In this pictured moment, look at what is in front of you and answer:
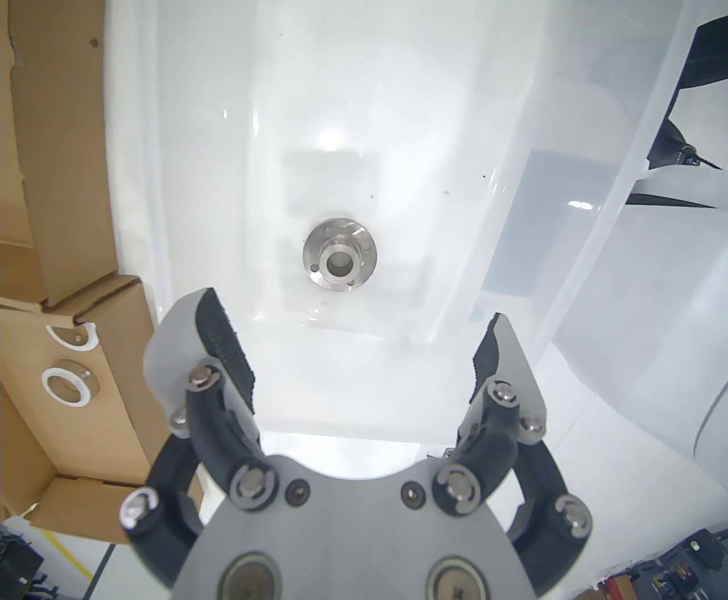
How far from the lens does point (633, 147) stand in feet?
0.601

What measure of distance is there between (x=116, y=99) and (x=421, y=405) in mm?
358

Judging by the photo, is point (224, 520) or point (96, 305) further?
point (96, 305)

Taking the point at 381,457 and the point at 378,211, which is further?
the point at 381,457

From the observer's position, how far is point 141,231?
0.199 m

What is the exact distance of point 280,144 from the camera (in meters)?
0.178

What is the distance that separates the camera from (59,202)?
0.470ft

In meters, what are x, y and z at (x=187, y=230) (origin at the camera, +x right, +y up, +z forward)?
(-0.125, 0.055, 0.201)

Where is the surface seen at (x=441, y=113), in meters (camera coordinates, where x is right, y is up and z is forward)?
(0.057, 0.124, 0.173)

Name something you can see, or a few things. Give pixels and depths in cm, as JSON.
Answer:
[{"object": "metal flange", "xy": [338, 263], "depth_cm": 19.7}]

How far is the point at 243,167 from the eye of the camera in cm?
18.3

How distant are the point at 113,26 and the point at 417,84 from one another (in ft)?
0.618

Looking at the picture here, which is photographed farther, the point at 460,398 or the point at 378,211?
the point at 460,398

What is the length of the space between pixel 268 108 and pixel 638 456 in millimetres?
2783

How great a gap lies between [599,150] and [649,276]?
10.0 centimetres

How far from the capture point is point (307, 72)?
161 mm

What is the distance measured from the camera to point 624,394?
201 millimetres

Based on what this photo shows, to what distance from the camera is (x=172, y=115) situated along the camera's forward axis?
0.546ft
